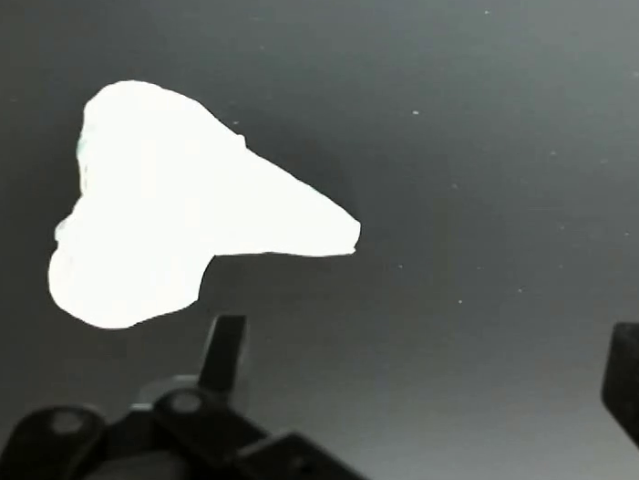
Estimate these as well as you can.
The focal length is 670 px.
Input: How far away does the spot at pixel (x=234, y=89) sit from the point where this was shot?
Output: Approximately 445 millimetres
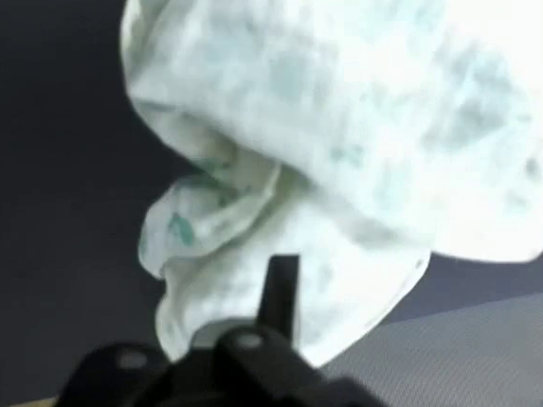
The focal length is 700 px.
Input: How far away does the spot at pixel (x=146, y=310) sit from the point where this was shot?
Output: Approximately 481 millimetres
